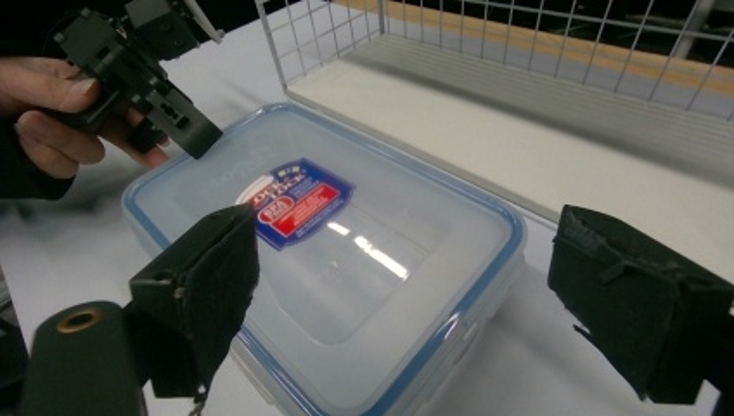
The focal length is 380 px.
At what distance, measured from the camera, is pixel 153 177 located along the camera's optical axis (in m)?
0.219

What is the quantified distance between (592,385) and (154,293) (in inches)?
7.84

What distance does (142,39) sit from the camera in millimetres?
259

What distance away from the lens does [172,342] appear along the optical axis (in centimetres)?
6.5

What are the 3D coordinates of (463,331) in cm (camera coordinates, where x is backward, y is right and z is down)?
(-14.1, 3.7, 4.6)

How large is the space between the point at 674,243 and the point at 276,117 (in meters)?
0.250

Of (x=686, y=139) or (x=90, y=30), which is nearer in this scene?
(x=90, y=30)

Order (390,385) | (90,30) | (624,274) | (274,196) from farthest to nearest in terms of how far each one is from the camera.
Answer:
(90,30) > (274,196) > (390,385) > (624,274)

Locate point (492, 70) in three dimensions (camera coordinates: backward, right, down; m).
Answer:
(-0.366, 0.124, -0.136)

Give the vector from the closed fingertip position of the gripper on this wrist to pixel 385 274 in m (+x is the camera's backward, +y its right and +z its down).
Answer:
(-0.040, -0.001, 0.018)

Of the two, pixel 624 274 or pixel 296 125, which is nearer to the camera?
pixel 624 274

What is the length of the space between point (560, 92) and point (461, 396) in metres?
0.269

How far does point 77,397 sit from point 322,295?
0.105m

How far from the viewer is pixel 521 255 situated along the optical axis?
0.535ft

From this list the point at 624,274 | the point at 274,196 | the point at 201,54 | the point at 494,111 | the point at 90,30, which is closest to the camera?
the point at 624,274

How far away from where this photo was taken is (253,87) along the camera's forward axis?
43.0 cm

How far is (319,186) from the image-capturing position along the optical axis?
0.192 meters

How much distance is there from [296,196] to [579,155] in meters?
0.207

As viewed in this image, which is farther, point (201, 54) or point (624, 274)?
point (201, 54)

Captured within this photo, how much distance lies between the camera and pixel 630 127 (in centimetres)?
28.3

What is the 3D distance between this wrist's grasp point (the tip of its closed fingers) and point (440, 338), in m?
0.046

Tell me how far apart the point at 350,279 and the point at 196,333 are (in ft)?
0.295

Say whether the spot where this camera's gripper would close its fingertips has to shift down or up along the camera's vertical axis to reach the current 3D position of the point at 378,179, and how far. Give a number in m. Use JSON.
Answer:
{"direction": "up", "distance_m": 0.023}

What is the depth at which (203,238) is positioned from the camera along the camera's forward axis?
0.075 meters

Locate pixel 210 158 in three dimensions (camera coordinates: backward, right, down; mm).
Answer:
(-226, -94, -30)

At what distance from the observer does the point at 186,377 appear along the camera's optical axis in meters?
0.066

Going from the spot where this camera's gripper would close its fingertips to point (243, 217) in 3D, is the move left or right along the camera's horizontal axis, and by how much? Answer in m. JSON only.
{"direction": "left", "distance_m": 0.037}
